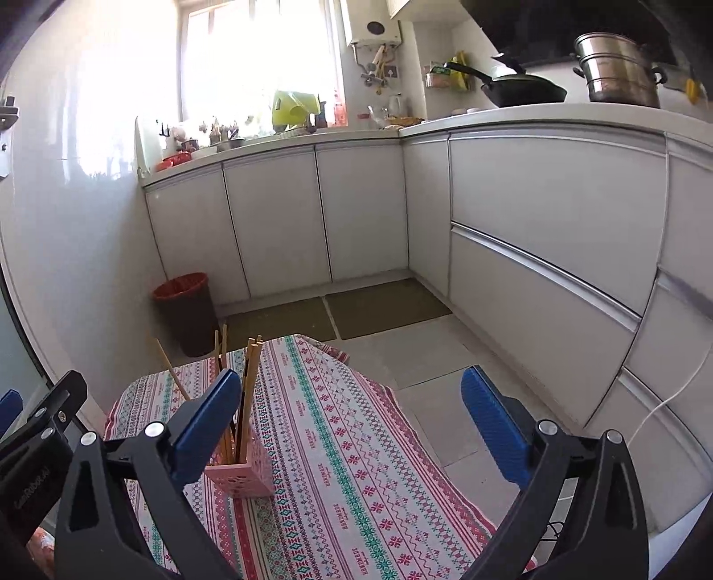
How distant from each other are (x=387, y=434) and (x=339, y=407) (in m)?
0.10

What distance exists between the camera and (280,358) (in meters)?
0.57

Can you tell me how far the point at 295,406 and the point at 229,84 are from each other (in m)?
1.90

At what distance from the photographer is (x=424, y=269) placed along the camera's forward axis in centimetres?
123.7

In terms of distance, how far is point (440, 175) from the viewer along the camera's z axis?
90.2 centimetres

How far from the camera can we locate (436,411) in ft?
2.31

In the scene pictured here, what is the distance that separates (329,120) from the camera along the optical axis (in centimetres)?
149.6

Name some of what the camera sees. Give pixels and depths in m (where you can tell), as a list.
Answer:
- steel pot (617, 72)
- cloth (357, 446): 0.374 m
- holder (243, 480): 0.269 m

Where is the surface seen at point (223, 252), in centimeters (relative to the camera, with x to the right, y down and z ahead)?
(-58.3, -19.4, 114.4)

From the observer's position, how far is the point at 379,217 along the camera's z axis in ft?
4.12

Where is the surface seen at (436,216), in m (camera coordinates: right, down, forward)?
(0.333, -0.310, 1.018)

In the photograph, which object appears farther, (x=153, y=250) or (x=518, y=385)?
(x=153, y=250)

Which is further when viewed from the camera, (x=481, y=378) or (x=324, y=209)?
(x=324, y=209)

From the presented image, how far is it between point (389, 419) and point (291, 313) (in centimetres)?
93.7

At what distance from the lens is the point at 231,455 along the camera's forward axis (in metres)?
0.29

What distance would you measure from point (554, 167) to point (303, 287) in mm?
1147

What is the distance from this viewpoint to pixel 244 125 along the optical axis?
4.610ft

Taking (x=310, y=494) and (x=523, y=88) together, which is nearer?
(x=310, y=494)
